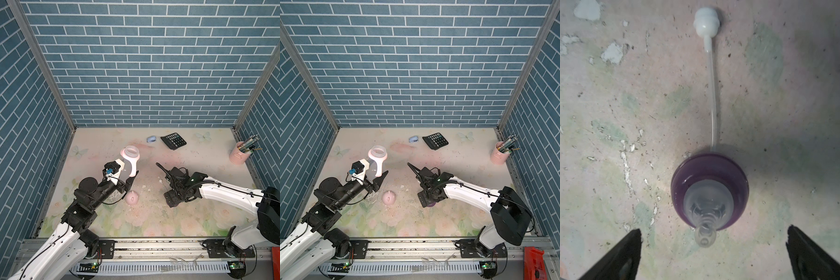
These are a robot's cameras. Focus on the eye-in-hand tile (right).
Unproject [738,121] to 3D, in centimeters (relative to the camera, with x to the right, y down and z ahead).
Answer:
(3.4, -1.5, 13.7)

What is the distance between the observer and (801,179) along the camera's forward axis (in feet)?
0.456

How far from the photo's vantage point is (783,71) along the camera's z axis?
5.05 inches

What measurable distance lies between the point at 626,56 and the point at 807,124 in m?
0.165

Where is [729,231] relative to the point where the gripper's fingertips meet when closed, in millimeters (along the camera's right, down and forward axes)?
(22, 32, 60)

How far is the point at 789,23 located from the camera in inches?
4.85

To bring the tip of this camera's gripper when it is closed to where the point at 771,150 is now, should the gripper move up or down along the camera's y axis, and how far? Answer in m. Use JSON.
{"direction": "up", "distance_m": 0.045}

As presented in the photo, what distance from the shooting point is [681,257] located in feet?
0.530

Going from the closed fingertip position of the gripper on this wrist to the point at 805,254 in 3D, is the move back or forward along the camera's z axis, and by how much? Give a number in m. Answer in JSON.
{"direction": "back", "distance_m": 0.024}

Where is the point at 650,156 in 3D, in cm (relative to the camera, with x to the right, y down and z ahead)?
(-4.6, 1.5, 14.9)

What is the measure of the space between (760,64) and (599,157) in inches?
6.46

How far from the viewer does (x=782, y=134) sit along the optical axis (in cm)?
13.5

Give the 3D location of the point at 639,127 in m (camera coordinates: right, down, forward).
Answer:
(-0.054, -0.010, 0.146)

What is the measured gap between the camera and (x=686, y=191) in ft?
0.400

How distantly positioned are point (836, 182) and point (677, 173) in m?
0.146

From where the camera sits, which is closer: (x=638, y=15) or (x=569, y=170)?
(x=638, y=15)

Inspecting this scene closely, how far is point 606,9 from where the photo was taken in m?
0.135

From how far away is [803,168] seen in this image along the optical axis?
13.7cm

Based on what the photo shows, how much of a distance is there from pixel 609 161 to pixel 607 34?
101 mm

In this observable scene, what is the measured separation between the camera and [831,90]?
0.126 metres

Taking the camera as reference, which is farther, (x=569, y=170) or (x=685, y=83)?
(x=569, y=170)

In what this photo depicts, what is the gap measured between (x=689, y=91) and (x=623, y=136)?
71 millimetres

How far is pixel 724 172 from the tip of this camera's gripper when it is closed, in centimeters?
4.3

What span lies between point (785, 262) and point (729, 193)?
0.107 metres
